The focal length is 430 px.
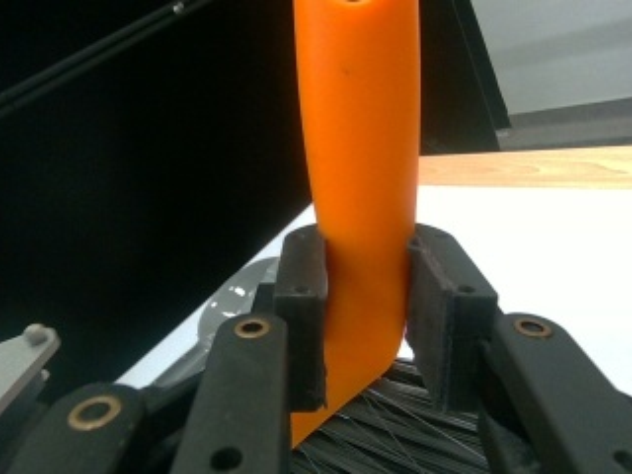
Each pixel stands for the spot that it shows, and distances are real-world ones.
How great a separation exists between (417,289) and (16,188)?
770 millimetres

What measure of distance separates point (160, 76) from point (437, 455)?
748mm

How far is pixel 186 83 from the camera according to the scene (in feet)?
2.59

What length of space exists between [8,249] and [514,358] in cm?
80.4

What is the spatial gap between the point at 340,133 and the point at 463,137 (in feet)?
5.19

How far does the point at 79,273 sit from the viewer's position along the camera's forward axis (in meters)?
0.73

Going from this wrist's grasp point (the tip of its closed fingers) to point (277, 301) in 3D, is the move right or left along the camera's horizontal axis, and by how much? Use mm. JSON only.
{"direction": "left", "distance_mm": 18}

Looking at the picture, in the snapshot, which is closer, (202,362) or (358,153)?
(358,153)

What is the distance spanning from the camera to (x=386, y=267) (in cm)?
9.5

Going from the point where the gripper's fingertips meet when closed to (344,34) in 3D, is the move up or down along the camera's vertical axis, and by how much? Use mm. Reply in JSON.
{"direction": "up", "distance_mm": 46}

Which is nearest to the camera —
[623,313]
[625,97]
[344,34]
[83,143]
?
[344,34]

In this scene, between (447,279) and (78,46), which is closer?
(447,279)

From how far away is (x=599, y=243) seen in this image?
1.010 ft

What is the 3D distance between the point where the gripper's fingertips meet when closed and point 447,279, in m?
0.04

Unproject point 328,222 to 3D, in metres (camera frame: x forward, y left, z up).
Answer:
(0.094, -0.003, 0.003)

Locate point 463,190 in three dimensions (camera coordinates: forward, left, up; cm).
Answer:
(45.8, -15.9, 5.0)

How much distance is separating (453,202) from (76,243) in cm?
61.6

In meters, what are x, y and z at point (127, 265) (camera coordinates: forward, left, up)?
(0.769, 0.335, -0.051)

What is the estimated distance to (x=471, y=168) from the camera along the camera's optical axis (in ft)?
1.71

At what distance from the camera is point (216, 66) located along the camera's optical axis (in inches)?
31.89

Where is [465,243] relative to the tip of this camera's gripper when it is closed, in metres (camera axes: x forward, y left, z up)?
(0.277, -0.125, 0.002)

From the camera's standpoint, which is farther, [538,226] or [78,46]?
[78,46]

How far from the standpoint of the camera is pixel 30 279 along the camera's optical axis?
700 mm

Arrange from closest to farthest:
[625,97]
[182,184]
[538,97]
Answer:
[182,184], [625,97], [538,97]

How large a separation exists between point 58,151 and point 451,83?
3.999 ft

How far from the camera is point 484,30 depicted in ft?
5.75

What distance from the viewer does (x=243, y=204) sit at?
2.836 feet
